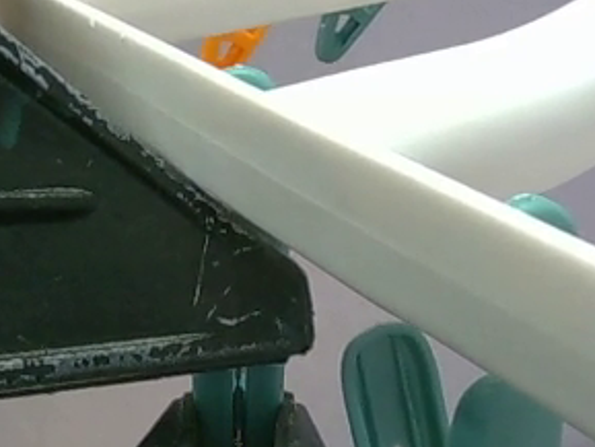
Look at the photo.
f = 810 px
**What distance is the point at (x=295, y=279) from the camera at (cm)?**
11.7 cm

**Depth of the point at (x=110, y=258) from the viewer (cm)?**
11.0 cm

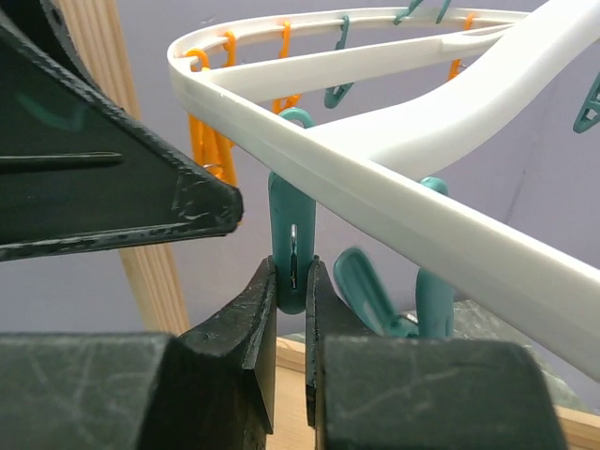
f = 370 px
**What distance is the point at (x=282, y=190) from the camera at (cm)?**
11.8 cm

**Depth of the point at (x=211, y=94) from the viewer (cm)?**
12.1 cm

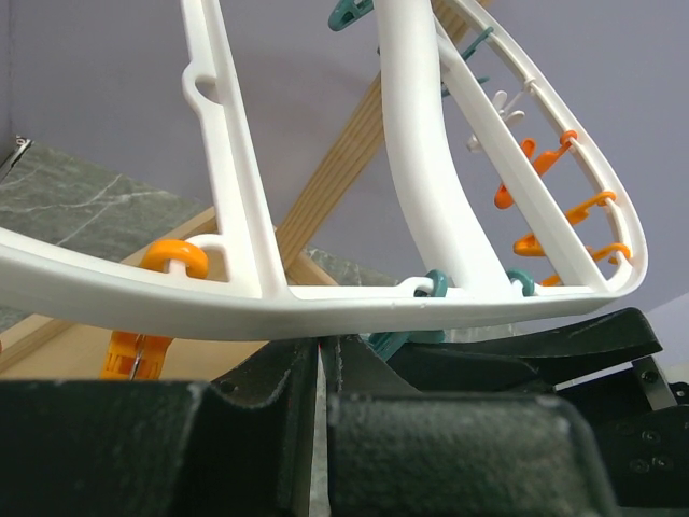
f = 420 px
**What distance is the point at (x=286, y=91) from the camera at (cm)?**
53.9 cm

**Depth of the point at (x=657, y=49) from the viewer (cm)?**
49.3 cm

